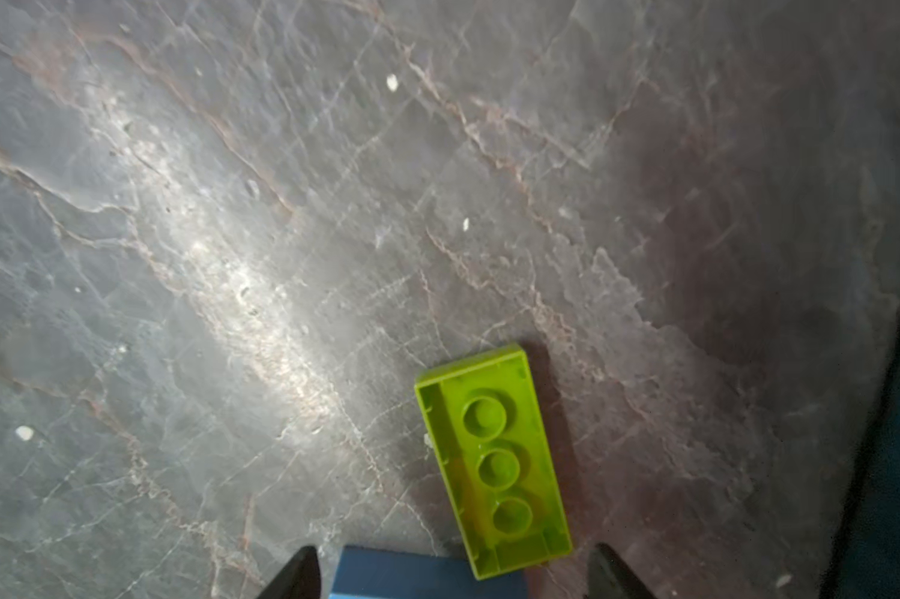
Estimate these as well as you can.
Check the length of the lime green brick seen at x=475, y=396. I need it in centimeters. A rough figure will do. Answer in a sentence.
The true length of the lime green brick seen at x=475, y=396, not its pixel size, is 7 cm.
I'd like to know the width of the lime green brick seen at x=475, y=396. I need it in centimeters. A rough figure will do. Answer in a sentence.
The estimated width of the lime green brick seen at x=475, y=396 is 3 cm.
